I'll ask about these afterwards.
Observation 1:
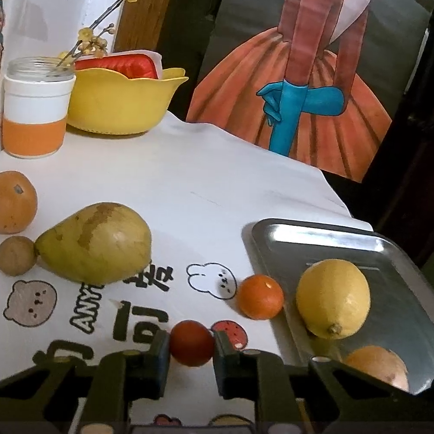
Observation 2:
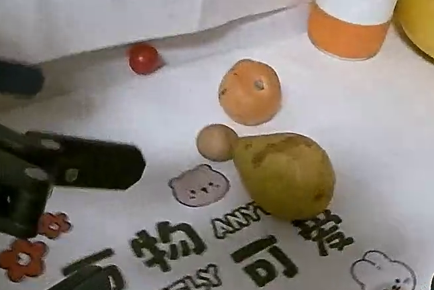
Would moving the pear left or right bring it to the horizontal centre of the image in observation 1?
right
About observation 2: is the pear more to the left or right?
right
